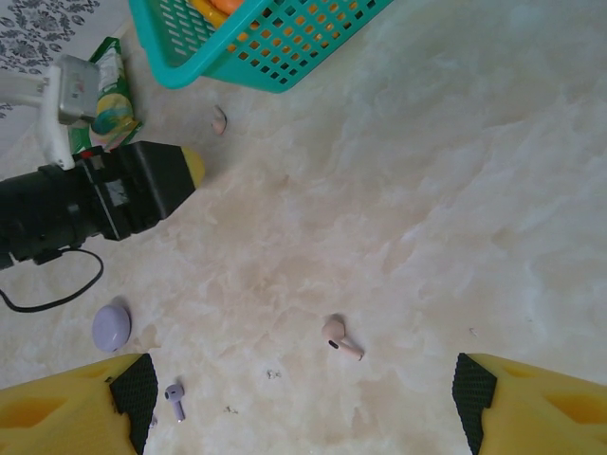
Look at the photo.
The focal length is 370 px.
tool-frame move to the purple earbud: 11 cm left; 21 cm down; 16 cm forward
sideways move to the purple case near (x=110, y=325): 20 cm left
depth to the purple case: 38 cm
